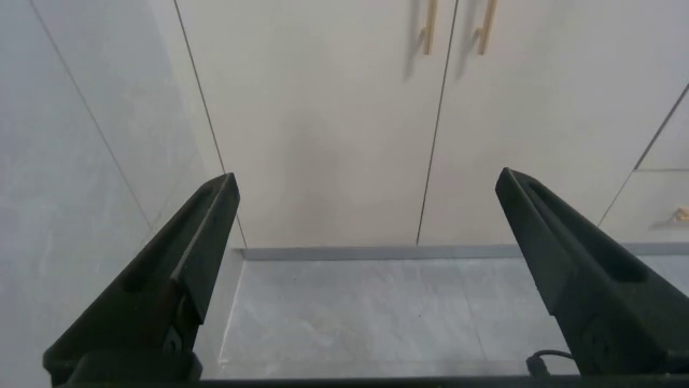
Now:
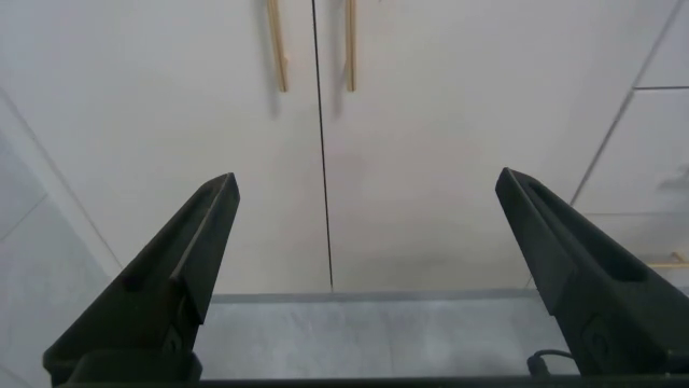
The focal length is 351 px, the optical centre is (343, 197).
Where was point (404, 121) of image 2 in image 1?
[509, 81]
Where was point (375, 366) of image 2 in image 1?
[451, 306]
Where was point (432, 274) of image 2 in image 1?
[502, 223]
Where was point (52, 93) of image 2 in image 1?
[237, 55]
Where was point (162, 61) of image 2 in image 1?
[333, 29]
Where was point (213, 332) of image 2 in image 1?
[305, 282]
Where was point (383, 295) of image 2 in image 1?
[451, 249]
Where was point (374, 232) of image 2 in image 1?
[463, 182]
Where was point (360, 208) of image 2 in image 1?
[457, 159]
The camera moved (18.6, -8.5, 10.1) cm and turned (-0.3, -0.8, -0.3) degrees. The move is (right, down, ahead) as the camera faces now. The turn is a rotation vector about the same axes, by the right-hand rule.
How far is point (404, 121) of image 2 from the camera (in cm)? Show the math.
Match in image 1: (509, 81)
Lens distortion: small
Without the rotation = (509, 81) rotated by (0.3, 0.8, 0.3) degrees = (516, 79)
Parallax in x = 516 - 404 = 112 px
Pixels from centre = 516 - 343 = 173 px
Depth = (focal length · move right - pixels from centre · move ahead) / parallax = (351 · 18.6 - 173 · 10.1) / 112 = (6528.6 - 1747.3) / 112 = 4781.3 / 112 = 42.7 cm
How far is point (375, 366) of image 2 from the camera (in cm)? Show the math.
Match in image 1: (451, 306)
Lens distortion: small
Without the rotation = (451, 306) rotated by (0.3, 0.8, 0.3) degrees = (456, 305)
Parallax in x = 456 - 375 = 81 px
Pixels from centre = 456 - 343 = 113 px
Depth = (focal length · move right - pixels from centre · move ahead) / parallax = (351 · 18.6 - 113 · 10.1) / 81 = (6528.6 - 1141.3) / 81 = 5387.3 / 81 = 66.5 cm
